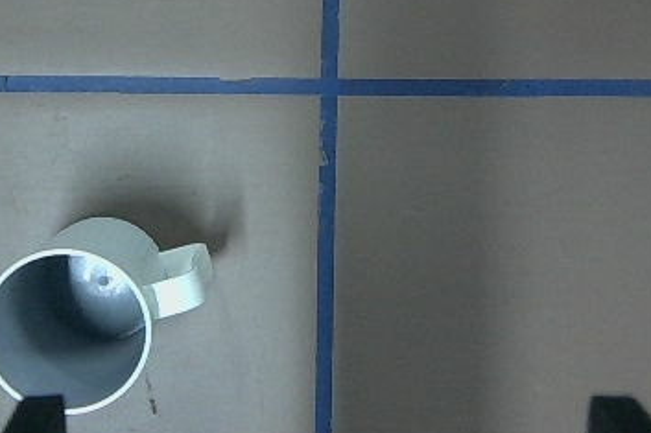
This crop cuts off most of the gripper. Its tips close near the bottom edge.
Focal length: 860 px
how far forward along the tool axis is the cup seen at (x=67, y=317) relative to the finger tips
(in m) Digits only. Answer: 0.338
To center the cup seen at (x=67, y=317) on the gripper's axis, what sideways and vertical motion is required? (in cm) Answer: 12.6 to the left, 10.5 down
